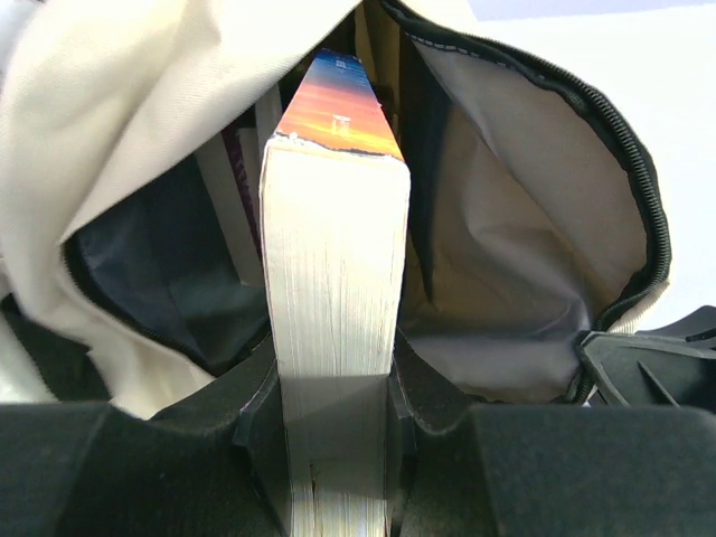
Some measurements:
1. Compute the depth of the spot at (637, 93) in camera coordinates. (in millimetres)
Estimated at 699 millimetres.
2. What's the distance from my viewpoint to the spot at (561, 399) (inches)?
I'd say 9.6 inches.
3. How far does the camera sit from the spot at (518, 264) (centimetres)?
Estimated at 25.6 centimetres.
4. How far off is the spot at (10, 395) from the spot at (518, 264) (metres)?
Looks like 0.264 metres.
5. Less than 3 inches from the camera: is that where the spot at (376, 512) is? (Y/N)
N
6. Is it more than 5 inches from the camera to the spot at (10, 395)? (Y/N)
Y
